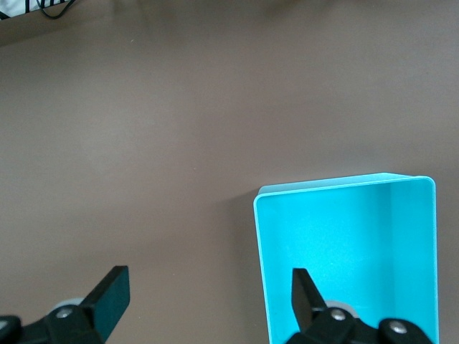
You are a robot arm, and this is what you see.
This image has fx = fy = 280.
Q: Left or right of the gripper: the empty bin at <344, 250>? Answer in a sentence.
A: Relative to my fingers, the empty bin at <344, 250> is on my right.
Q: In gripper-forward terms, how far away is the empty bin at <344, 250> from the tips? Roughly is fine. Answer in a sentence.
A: Looking down the gripper's axis, the fingertips are behind the empty bin at <344, 250> by 12in.
